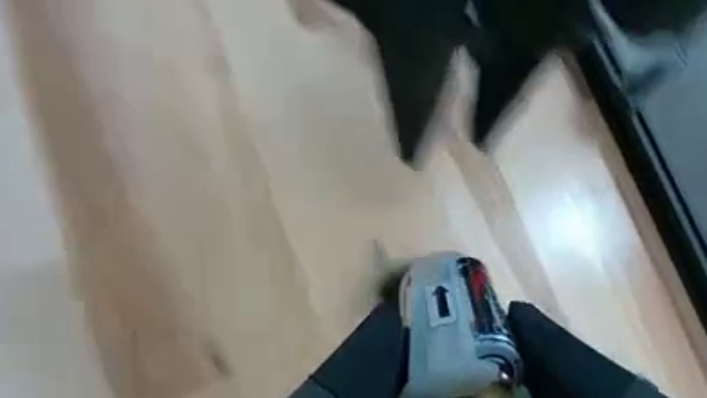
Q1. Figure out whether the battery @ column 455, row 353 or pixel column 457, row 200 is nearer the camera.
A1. battery @ column 455, row 353

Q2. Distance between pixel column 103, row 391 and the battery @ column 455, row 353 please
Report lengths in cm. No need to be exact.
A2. 20

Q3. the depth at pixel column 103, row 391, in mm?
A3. 241

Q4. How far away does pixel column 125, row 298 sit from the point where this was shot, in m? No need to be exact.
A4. 0.26

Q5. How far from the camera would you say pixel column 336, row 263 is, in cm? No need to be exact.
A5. 29

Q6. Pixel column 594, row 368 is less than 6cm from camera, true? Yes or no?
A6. no

